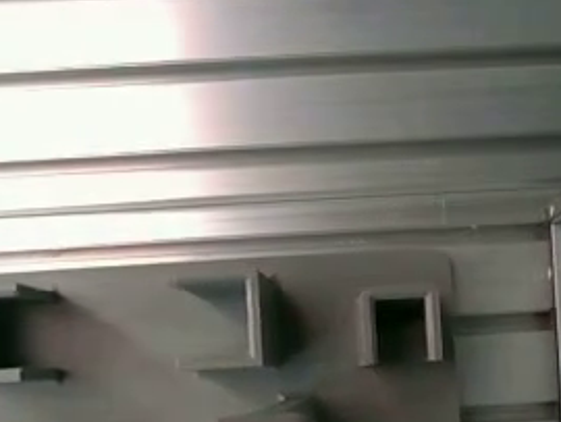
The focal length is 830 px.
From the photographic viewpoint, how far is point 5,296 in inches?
13.07

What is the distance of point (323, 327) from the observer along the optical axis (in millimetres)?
355

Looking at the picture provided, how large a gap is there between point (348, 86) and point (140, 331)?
0.141 m

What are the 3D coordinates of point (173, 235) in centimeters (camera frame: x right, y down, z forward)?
(-4.6, 1.2, 37.4)

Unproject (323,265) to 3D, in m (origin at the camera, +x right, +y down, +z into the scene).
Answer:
(0.019, 0.024, 0.360)

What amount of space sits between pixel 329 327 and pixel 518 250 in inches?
3.56

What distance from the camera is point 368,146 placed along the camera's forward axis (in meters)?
0.372

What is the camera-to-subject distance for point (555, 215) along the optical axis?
33.6 cm

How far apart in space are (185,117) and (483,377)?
0.573 feet

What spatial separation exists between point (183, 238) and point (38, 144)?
0.077m

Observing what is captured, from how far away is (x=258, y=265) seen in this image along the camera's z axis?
1.194 feet

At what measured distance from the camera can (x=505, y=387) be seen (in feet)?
1.139

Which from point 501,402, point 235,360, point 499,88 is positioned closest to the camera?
point 235,360

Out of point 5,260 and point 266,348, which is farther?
point 5,260

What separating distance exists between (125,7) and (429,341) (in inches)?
8.03

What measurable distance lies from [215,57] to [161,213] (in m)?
0.074

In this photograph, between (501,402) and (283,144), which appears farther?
(283,144)

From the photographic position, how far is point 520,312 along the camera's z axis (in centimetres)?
35.3

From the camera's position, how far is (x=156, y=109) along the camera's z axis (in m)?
0.385

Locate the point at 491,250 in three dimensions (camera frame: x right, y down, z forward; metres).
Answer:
(0.093, 0.017, 0.359)

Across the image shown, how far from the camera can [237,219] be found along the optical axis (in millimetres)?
372

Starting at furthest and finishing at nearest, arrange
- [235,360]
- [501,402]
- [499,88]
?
[499,88] > [501,402] > [235,360]

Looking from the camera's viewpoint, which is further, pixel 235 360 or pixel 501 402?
pixel 501 402
